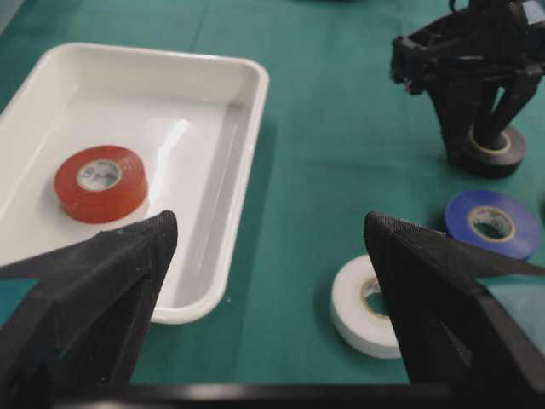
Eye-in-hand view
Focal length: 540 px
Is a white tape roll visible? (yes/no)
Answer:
yes
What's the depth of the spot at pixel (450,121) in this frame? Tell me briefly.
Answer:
The depth is 44.8 cm.
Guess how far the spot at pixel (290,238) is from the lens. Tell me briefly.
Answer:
Looks like 44.3 cm.
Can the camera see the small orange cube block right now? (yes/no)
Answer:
no
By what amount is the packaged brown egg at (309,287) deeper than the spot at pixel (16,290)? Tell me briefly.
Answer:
I can't answer that: there isn't a packaged brown egg in the photo.
